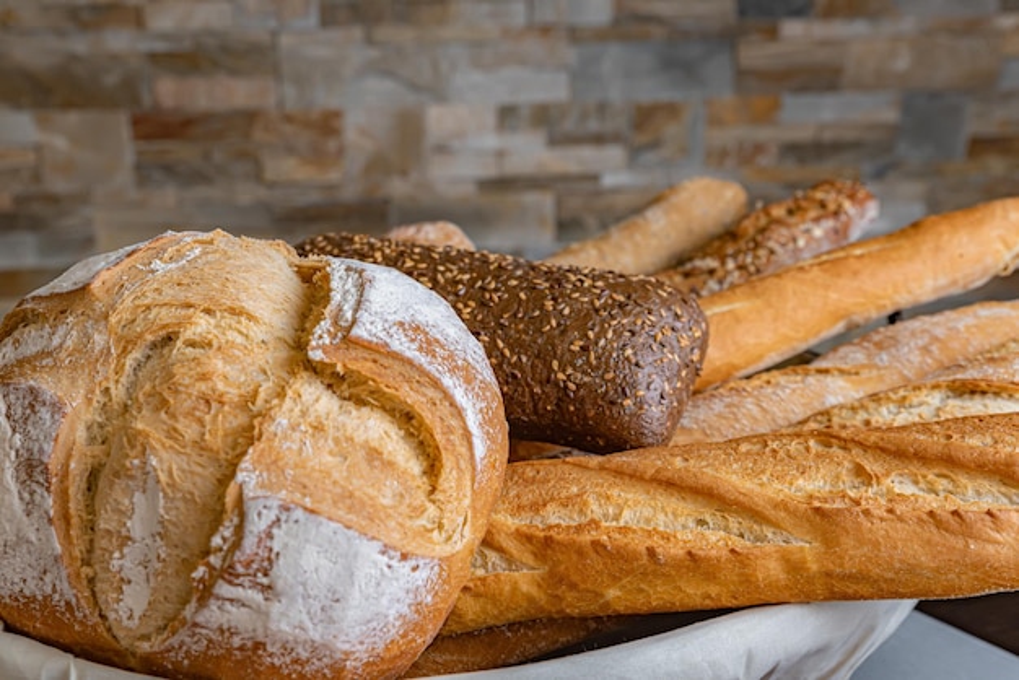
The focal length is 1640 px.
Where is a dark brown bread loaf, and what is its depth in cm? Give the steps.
Pixel: (560, 339)
Edge pixels: (313, 238), (687, 397)
Size in pixels = sqrt((687 - 313)^2 + (397 - 238)^2) = 406 px
Actual size: about 20.0 cm
Depth = focal length * actual size / size in pixels = 1640 * 20.0 / 406 = 80.8 cm
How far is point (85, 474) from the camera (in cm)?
66.9
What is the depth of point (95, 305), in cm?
69.1
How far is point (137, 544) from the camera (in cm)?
65.5
